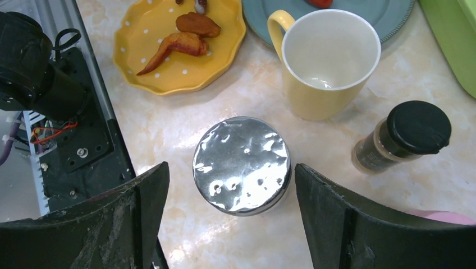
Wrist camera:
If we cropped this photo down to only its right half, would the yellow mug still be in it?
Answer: yes
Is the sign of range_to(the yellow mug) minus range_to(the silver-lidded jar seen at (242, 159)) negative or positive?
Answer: positive
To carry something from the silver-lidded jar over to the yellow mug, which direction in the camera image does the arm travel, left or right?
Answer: right
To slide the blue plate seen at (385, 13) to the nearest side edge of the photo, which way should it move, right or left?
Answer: right
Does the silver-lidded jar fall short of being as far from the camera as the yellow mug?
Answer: yes
